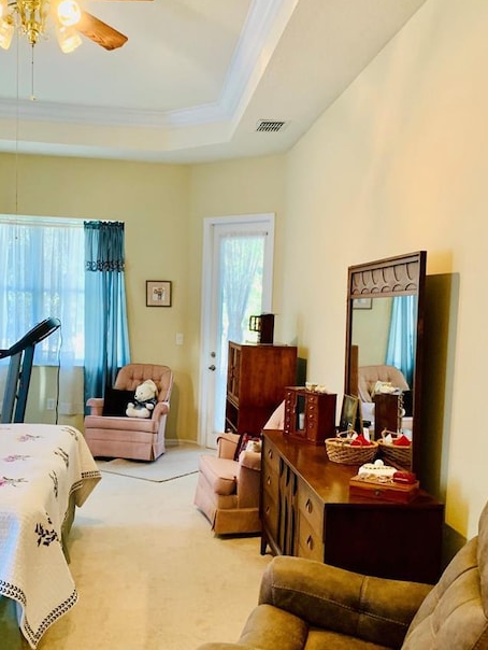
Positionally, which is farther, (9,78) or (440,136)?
(9,78)

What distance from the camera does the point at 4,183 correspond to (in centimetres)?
580

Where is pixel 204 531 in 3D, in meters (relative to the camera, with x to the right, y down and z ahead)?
(-0.26, 1.35, 3.70)

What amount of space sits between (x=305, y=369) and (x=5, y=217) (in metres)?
3.46

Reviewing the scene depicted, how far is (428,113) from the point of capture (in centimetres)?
269

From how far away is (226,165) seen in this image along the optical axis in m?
5.87

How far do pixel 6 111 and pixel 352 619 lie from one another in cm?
512

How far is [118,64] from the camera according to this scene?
4.30 metres

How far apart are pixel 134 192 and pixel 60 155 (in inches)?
31.1

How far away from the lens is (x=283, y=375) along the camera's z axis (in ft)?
14.8

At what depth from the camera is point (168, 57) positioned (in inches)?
164

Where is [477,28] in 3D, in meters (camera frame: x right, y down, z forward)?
(0.88, -1.11, 2.31)

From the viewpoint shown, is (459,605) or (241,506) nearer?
(459,605)

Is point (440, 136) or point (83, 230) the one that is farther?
point (83, 230)

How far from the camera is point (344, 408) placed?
3.17 metres

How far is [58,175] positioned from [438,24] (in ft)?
13.9

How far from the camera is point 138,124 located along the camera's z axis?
5.51m

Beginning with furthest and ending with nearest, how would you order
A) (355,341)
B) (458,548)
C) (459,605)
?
(355,341)
(458,548)
(459,605)

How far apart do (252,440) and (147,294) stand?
8.97 feet

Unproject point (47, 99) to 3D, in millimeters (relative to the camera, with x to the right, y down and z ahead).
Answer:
(-1700, -1937, 5129)

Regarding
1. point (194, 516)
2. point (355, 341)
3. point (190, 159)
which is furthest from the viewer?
point (190, 159)

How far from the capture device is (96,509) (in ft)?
13.2

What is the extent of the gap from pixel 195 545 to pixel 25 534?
4.99ft
